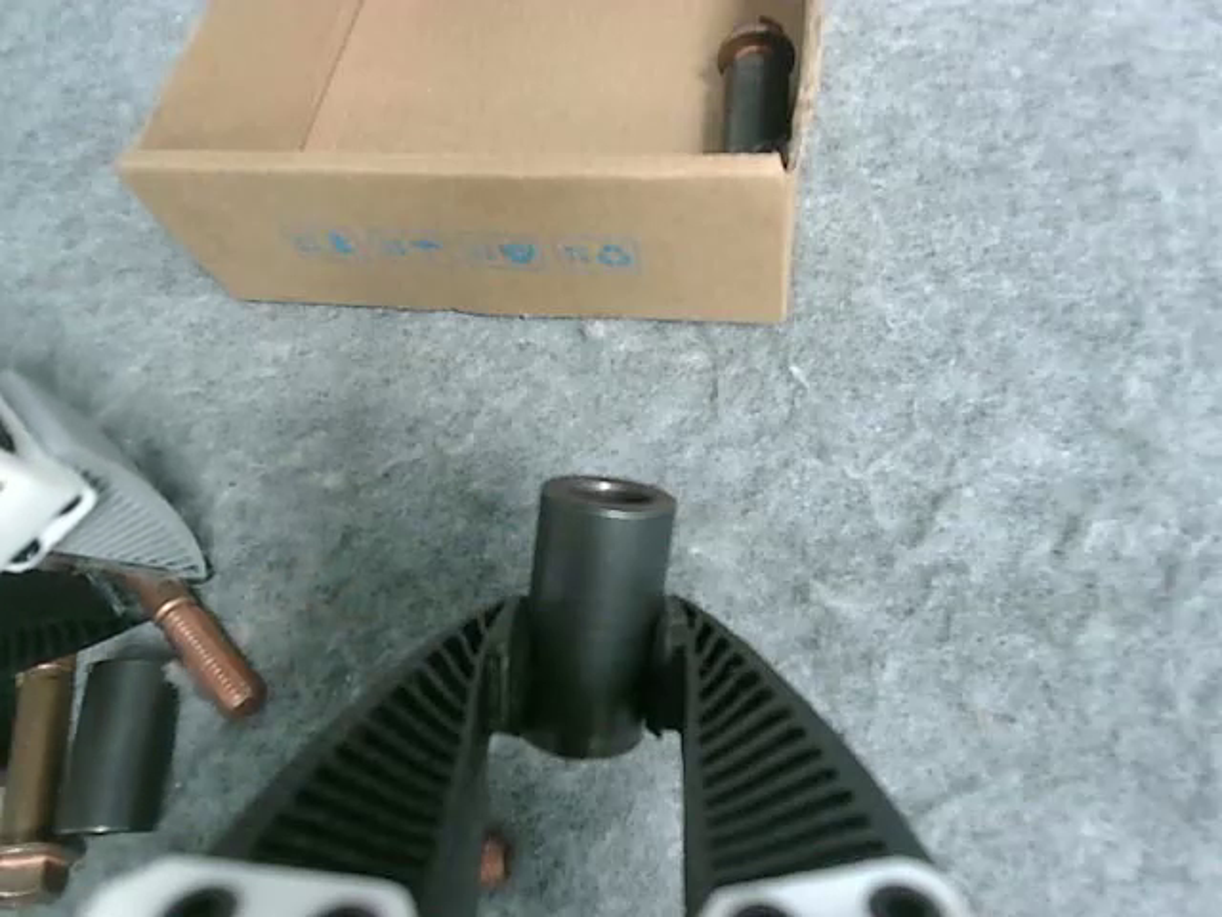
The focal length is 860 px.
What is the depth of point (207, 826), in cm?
17.6
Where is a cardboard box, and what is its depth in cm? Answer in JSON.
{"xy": [480, 251], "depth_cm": 19.8}
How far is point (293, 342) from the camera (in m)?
0.229
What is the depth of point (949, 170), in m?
0.220
